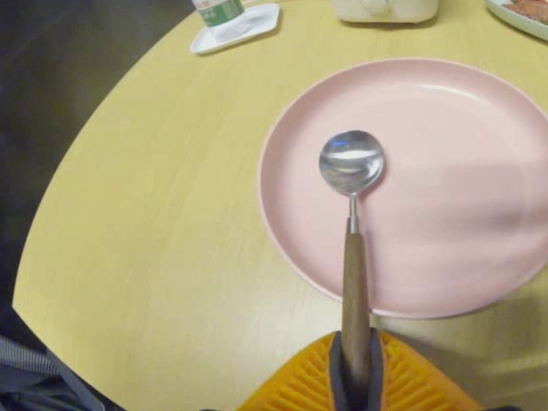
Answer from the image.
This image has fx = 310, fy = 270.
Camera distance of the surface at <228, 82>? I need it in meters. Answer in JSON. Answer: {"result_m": 0.348}
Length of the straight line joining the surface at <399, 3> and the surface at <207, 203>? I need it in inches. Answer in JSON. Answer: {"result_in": 12.4}
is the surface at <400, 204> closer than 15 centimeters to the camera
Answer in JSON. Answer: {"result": false}
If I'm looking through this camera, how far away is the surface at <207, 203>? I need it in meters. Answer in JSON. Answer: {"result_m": 0.260}
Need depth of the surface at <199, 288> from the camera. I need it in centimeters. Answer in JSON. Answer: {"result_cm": 22.1}
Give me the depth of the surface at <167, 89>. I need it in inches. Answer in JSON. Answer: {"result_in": 15.8}
